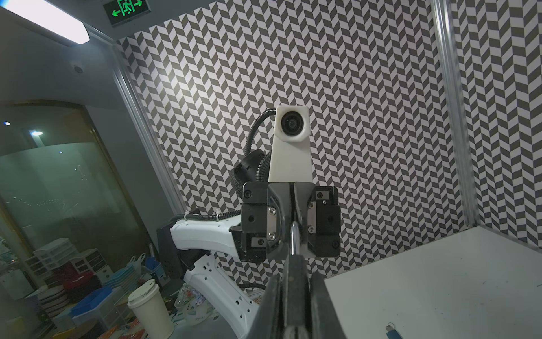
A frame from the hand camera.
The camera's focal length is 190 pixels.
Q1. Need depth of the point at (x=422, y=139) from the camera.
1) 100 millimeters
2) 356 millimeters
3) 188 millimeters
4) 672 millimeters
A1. 4

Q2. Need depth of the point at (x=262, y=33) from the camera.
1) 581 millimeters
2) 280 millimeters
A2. 1

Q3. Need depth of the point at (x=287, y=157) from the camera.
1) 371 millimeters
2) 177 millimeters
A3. 2

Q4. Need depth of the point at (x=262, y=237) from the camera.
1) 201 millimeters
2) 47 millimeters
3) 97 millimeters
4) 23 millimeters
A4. 1

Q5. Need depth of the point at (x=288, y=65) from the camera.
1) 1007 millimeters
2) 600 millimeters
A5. 2

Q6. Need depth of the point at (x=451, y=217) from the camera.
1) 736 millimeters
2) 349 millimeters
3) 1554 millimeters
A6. 1

